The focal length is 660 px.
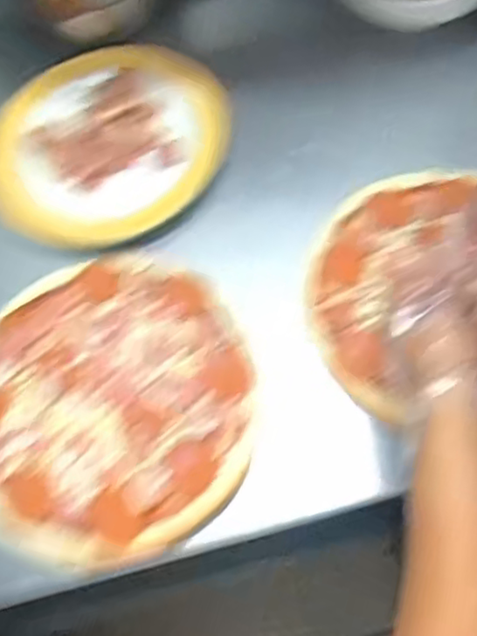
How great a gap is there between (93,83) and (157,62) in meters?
0.072

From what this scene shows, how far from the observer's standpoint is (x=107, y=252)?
640 millimetres

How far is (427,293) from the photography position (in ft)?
1.414

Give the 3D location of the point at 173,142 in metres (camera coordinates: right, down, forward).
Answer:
(-0.068, -0.184, 0.681)

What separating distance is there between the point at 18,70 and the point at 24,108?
112 mm

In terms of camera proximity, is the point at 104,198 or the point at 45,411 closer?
the point at 45,411

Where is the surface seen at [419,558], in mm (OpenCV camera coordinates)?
(106, 139, 389)

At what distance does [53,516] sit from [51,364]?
0.125 metres

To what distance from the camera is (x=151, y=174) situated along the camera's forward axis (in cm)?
68.0

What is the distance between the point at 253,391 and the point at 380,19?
43.1 centimetres

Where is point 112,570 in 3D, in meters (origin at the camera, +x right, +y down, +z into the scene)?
(-0.100, 0.200, 0.551)

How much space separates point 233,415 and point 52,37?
19.06 inches

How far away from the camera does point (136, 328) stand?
59.2 centimetres

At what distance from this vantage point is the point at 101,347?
1.937ft

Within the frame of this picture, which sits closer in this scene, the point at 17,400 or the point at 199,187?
the point at 17,400

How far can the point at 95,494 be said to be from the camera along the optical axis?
0.543 m

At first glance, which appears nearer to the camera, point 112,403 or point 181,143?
point 112,403

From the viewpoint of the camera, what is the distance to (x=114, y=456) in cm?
55.4

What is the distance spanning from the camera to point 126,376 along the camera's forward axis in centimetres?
57.7

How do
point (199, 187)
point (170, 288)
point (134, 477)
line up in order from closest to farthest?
point (134, 477)
point (170, 288)
point (199, 187)

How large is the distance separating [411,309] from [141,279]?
269 millimetres

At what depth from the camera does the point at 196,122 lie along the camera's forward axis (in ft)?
2.236

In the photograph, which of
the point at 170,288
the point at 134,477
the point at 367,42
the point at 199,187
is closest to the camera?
the point at 134,477
